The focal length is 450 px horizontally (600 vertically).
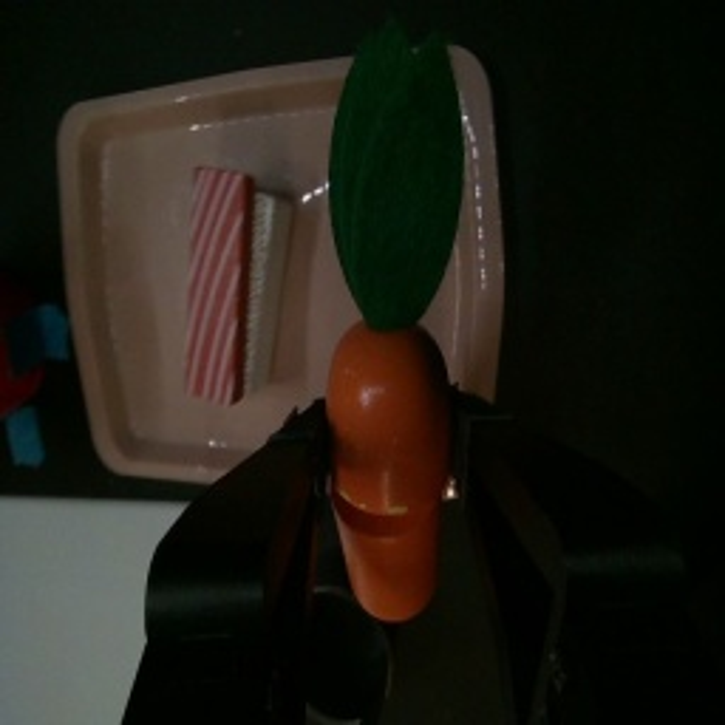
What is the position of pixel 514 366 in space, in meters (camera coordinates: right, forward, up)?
(0.066, 0.198, -0.002)

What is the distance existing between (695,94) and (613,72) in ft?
0.10

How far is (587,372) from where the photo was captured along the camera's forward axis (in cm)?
19.2

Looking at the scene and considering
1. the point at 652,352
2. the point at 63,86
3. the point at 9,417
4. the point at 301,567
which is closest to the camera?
the point at 301,567

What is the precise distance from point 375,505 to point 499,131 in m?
0.13

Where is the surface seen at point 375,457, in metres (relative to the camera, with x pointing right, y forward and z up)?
(0.003, 0.119, -0.019)

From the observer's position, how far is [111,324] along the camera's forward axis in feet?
0.77

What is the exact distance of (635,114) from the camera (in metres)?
0.17

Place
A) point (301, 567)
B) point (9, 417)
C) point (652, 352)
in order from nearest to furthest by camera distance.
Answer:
point (301, 567), point (652, 352), point (9, 417)

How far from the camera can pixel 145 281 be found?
0.741 feet

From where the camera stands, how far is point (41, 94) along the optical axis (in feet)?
0.75

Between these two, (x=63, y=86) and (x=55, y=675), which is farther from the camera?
(x=55, y=675)

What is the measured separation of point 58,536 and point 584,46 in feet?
1.09

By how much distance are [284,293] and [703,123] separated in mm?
179

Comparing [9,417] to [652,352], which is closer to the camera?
[652,352]

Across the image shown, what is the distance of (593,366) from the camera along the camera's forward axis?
191 millimetres

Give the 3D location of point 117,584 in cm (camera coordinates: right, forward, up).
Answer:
(-14.4, 25.7, -9.8)

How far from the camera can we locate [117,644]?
26.3 cm

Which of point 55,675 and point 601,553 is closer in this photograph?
point 601,553

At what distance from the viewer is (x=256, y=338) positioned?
0.650ft

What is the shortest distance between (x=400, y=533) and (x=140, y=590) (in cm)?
19.8

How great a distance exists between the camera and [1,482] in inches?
10.68

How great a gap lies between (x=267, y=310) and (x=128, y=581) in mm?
156
